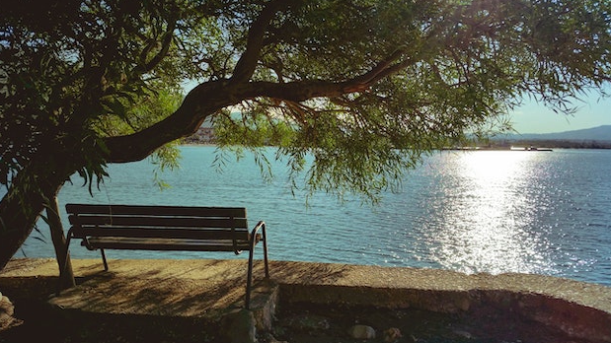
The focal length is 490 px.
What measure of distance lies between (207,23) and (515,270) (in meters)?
12.0

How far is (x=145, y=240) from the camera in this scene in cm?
547

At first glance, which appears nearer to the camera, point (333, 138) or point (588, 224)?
point (333, 138)

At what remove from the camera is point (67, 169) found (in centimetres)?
298

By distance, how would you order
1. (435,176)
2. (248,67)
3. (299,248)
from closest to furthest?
(248,67) < (299,248) < (435,176)

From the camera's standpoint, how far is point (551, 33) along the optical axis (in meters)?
4.70

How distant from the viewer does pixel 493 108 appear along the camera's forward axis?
613 centimetres

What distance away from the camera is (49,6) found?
3.45 meters

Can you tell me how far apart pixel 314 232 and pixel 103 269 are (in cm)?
1172

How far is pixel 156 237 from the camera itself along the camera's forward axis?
5.32m

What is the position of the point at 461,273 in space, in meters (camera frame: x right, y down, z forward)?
(1.93, 1.27, 6.10)

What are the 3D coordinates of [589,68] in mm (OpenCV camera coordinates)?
(2965, -1076, 5140)

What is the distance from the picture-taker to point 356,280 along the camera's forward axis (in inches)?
224

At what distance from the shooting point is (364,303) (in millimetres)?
5467

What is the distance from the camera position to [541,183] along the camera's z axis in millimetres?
52802

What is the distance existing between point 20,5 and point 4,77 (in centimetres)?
62

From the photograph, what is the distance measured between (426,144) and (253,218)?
15157 mm

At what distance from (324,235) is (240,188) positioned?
19118mm

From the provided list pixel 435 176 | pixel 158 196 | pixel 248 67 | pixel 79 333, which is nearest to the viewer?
pixel 79 333

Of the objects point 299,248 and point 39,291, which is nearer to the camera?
point 39,291

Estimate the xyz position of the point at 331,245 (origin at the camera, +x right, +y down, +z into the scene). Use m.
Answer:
(0.81, 2.34, 15.43)

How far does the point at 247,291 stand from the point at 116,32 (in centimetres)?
251

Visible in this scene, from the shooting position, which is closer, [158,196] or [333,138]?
[333,138]
